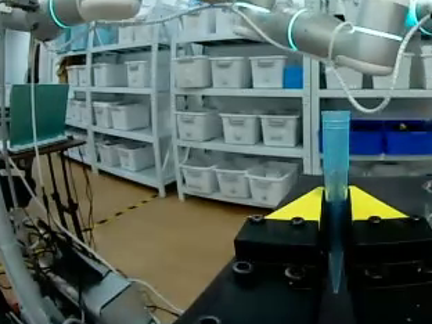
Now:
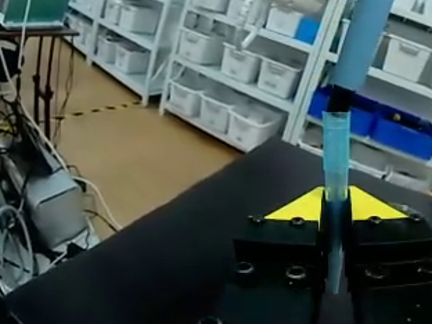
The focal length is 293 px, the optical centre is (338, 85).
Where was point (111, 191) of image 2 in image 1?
[161, 283]
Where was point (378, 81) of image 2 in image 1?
[374, 99]
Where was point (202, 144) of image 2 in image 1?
[231, 215]
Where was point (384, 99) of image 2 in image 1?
[385, 115]
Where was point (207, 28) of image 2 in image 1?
[198, 105]
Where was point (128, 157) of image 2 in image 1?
[165, 247]
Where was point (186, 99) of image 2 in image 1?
[201, 177]
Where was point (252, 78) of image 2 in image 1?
[257, 138]
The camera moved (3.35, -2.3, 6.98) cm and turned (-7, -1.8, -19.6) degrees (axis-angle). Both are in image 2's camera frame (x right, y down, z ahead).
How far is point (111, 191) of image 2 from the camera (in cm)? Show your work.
Match in image 1: (161, 283)
Lens distortion: too large to triangulate
Depth by eye ≈ 108.8 cm
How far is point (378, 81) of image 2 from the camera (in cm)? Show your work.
Match in image 1: (374, 99)
Lens distortion: small
Without the rotation = (374, 99) rotated by (7, 1.8, 19.6) degrees = (382, 77)
Disparity in x = 382 - 378 = 4 px, too small to triangulate
Depth by eye ≈ 235.4 cm
